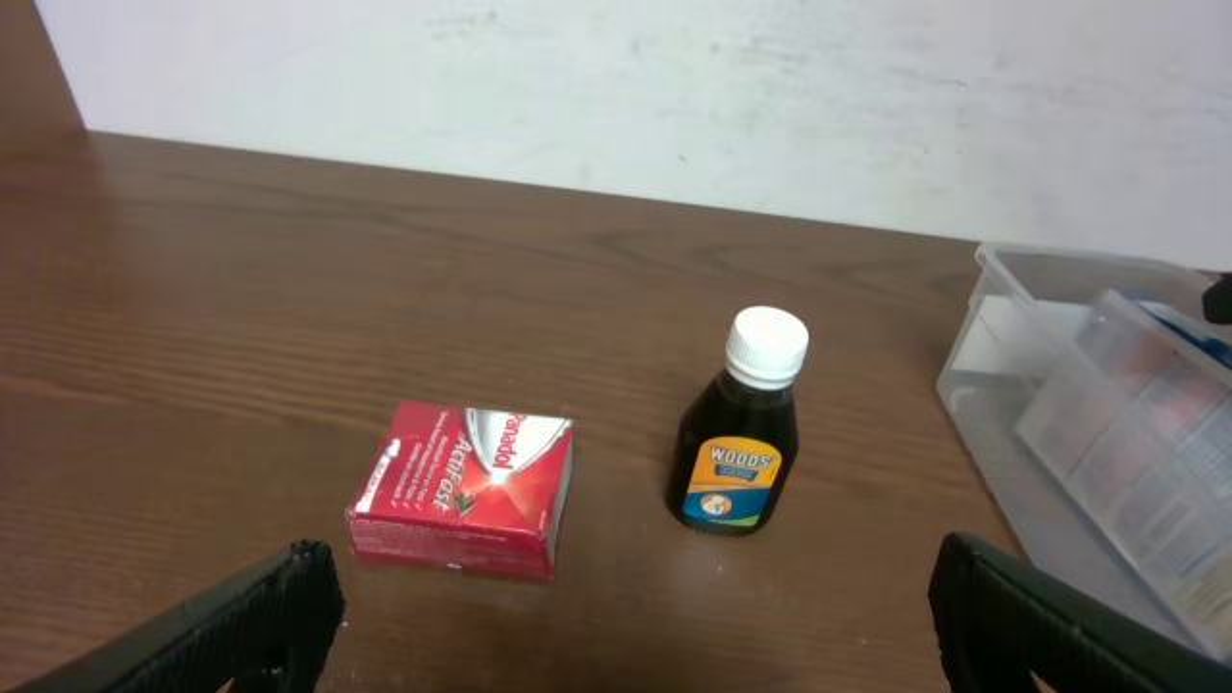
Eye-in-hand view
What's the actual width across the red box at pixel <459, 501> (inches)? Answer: About 3.3 in.
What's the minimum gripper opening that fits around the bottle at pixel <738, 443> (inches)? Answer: Looks like 1.8 in.
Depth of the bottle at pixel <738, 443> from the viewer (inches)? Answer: It's roughly 10.3 in from the lens.
